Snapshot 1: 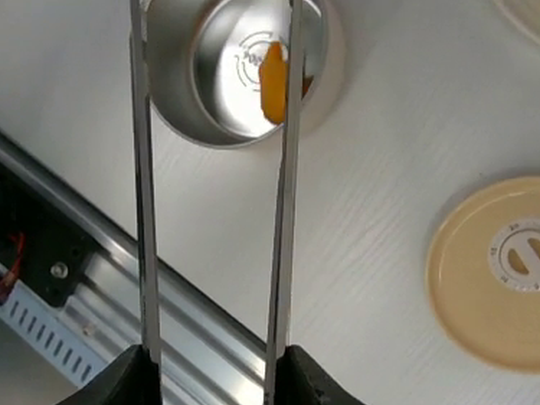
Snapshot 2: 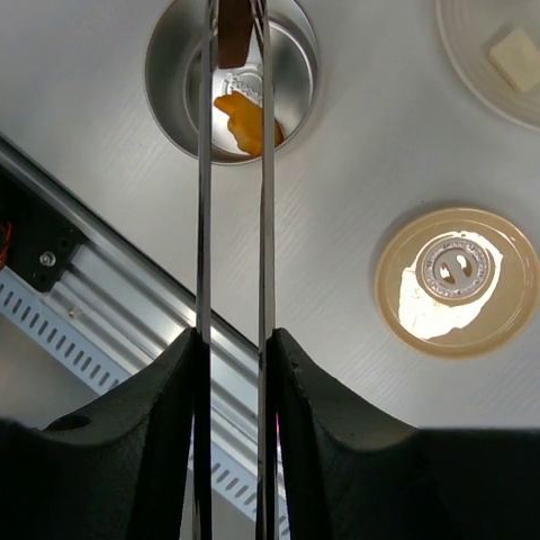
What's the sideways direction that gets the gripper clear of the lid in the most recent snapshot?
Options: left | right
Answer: left
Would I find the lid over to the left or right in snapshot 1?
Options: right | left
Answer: right
